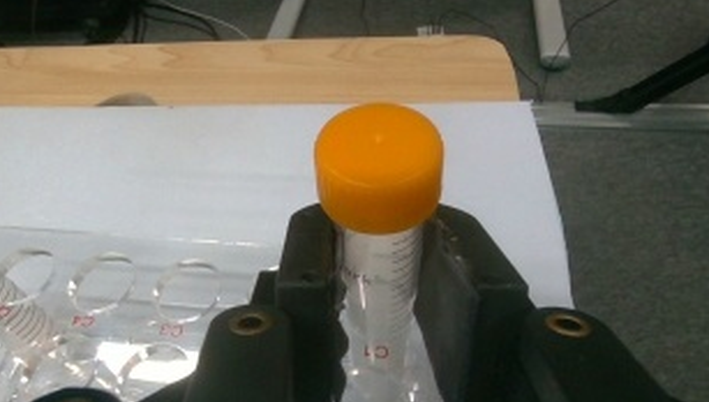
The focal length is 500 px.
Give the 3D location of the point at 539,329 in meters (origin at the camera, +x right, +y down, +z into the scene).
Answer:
(0.025, 0.018, 0.069)

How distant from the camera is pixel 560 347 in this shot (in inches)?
2.58

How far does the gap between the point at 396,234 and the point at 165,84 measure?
11.99 inches

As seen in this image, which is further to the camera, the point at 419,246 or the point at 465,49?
the point at 465,49

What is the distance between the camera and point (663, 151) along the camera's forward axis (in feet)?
3.567

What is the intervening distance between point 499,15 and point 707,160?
0.684 meters

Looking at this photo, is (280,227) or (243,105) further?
(243,105)

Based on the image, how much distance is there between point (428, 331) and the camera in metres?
0.092

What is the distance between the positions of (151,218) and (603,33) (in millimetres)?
1448

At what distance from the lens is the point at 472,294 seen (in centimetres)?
7.4

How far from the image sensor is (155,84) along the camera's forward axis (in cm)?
33.7

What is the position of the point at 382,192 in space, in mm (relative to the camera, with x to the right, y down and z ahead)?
(4, -1, 65)

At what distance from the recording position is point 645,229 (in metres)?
0.965

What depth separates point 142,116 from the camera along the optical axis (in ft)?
0.933

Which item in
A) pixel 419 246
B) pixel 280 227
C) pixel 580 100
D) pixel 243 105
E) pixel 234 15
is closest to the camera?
pixel 419 246

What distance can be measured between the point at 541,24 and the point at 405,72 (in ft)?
3.930

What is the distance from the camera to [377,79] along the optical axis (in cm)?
32.1

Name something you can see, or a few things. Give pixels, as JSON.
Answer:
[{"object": "orange-capped clear graduated tube", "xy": [379, 220]}, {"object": "clear rack", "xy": [130, 289]}]
